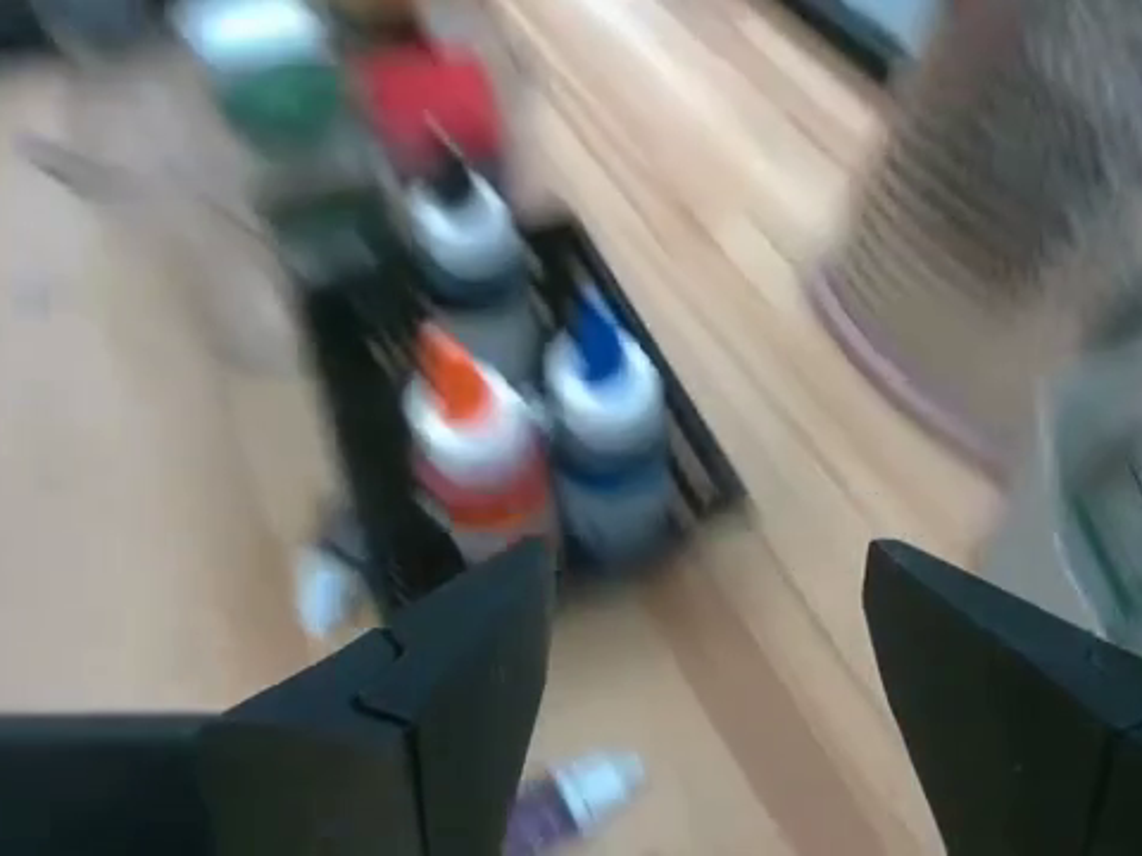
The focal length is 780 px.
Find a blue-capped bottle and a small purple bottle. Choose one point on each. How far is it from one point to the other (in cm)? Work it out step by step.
Blue-capped bottle: pixel (615, 483), depth ~ 22.1 cm
Small purple bottle: pixel (576, 795), depth ~ 22.6 cm
Gap across the image ~ 9.3 cm
Depth gap = 22.6 - 22.1 = 0.5 cm
Straight-line distance = sqrt(gap across the image**2 + depth gap**2) = sqrt(9.3**2 + 0.5**2) = 9.3 cm
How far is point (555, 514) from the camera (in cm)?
23.5
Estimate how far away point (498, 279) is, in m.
0.251
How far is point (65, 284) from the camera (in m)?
0.363
